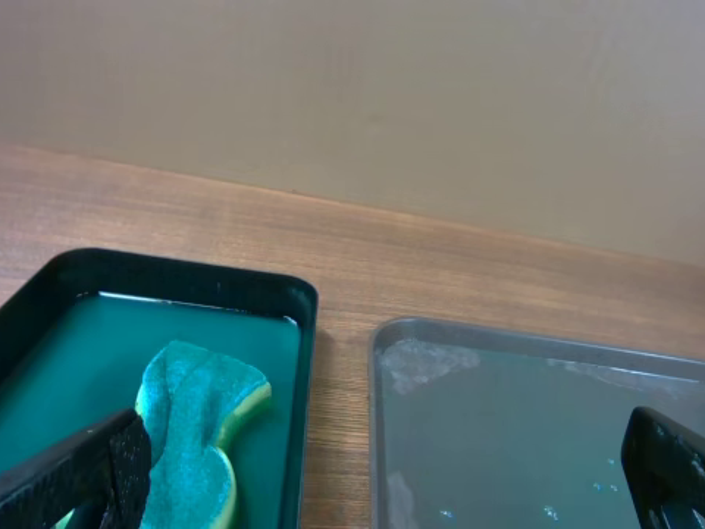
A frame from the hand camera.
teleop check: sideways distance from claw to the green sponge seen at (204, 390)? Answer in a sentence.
The arm's lateral step to align the jaws with the green sponge seen at (204, 390) is 102mm left.
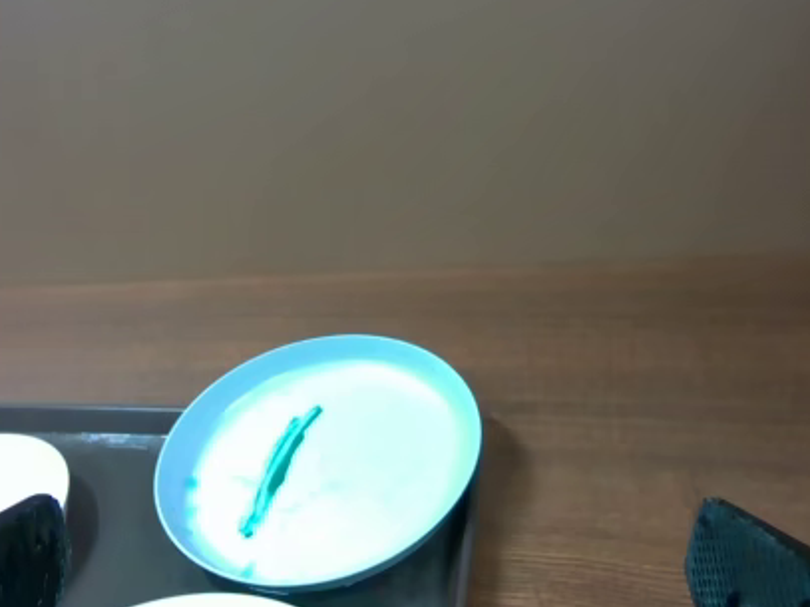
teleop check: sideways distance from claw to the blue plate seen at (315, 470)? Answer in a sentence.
The arm's lateral step to align the jaws with the blue plate seen at (315, 470) is 37mm left.
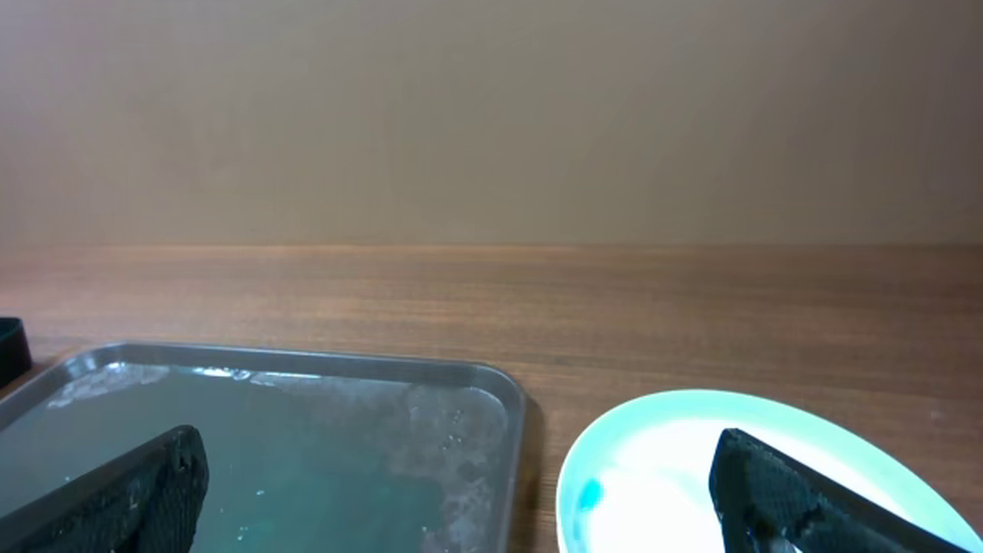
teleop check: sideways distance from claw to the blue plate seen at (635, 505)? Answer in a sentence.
The arm's lateral step to align the jaws with the blue plate seen at (635, 505) is 95mm right.
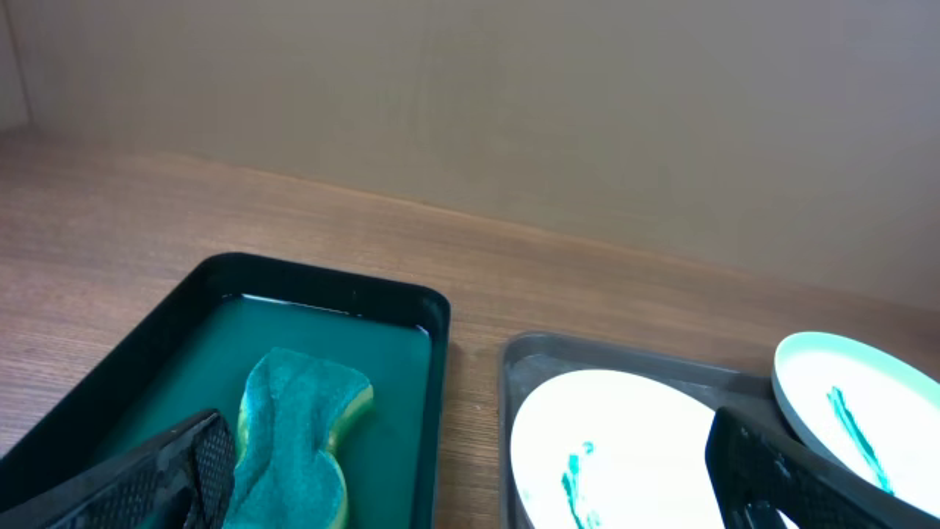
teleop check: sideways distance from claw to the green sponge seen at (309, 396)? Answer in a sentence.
The arm's lateral step to align the jaws with the green sponge seen at (309, 396) is 92mm left.
